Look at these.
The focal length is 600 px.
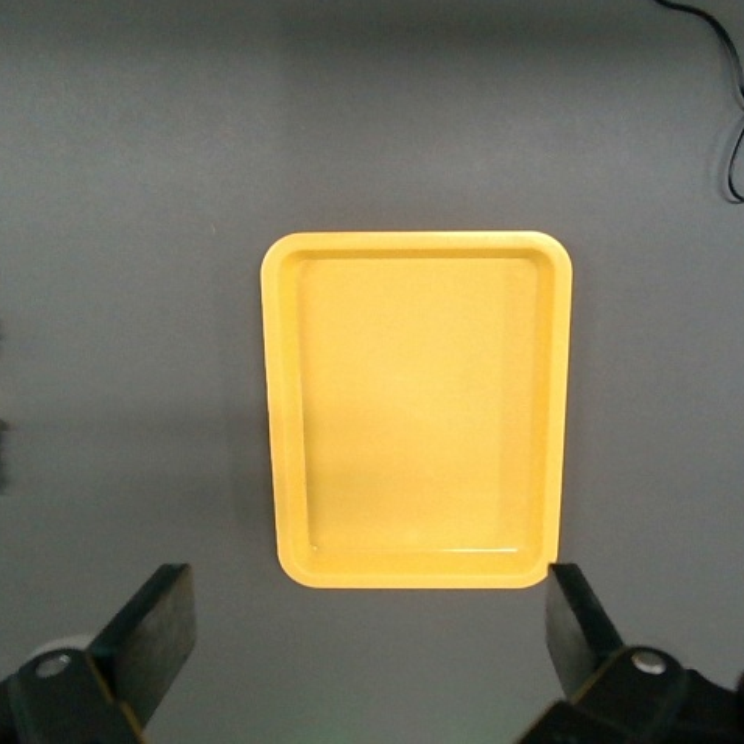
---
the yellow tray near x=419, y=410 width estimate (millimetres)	265
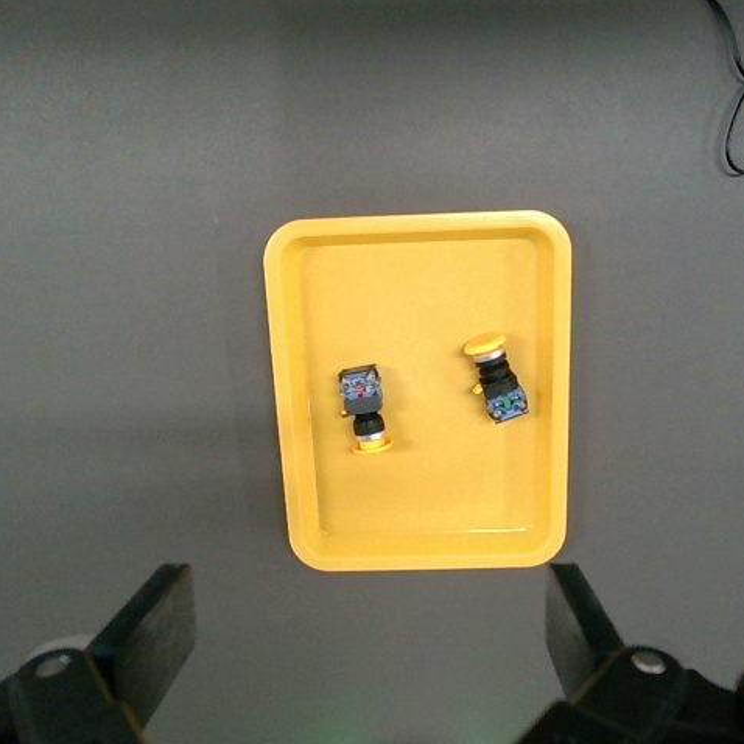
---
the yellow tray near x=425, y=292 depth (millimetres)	550
